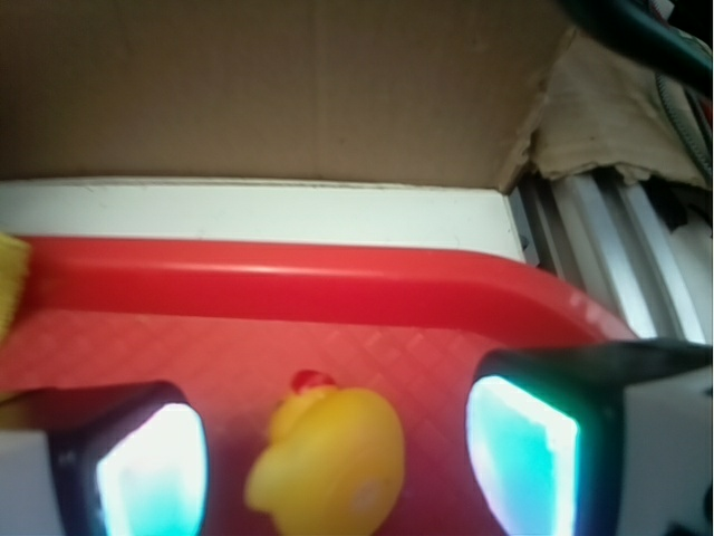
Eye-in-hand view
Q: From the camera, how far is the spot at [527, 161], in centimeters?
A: 13.3 cm
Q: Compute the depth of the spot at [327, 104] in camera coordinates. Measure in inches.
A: 4.7 in
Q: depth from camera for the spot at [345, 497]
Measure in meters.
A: 0.067 m
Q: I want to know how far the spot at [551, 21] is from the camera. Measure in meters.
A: 0.094 m
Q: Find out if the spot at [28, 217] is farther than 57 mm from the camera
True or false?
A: true
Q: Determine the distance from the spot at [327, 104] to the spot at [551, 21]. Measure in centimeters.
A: 6.9 cm
